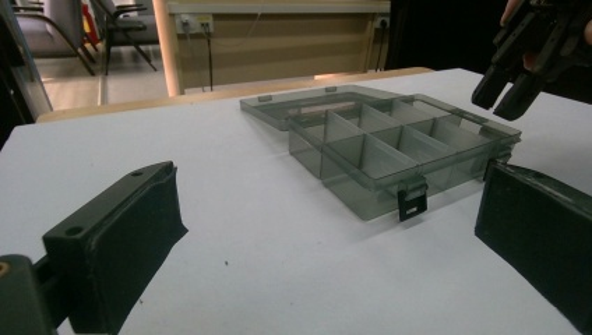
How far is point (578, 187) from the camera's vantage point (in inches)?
11.80

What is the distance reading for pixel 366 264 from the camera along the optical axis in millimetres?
207

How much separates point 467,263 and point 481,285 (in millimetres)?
18

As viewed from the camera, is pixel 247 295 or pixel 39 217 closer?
pixel 247 295

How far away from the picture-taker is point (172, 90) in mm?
1820

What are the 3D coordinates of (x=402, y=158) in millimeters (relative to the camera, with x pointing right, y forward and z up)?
(88, 250, 8)

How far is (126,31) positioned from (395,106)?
346.7 cm

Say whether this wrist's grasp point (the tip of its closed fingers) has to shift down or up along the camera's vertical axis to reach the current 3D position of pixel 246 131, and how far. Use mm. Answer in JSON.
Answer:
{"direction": "up", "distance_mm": 46}

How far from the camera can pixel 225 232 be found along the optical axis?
0.746 feet

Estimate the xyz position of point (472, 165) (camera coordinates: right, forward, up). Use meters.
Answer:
(0.161, 0.275, 0.002)

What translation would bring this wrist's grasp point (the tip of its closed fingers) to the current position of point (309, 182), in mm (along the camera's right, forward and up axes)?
(3, 173, -11)

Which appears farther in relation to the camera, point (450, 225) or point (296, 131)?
point (296, 131)

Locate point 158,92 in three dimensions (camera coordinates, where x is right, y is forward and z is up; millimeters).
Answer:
(-1152, 2530, 630)

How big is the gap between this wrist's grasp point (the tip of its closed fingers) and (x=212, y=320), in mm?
116

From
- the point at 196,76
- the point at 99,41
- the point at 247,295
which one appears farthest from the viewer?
the point at 99,41

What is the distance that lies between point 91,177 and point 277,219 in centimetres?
18.1

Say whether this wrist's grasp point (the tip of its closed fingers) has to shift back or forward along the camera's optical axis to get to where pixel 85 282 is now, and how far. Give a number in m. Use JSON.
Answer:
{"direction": "back", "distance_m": 0.054}

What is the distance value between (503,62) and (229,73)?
4.974ft

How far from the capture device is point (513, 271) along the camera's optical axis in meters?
0.208

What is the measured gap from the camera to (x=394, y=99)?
369 mm

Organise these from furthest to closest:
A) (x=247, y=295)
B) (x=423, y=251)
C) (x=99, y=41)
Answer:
(x=99, y=41)
(x=423, y=251)
(x=247, y=295)

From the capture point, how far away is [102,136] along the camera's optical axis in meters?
0.348

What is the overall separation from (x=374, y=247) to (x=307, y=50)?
1687 millimetres

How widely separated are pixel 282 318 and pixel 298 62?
1.728m

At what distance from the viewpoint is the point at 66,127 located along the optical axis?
0.363 m

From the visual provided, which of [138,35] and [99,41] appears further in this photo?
[99,41]

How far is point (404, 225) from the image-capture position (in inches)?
9.49
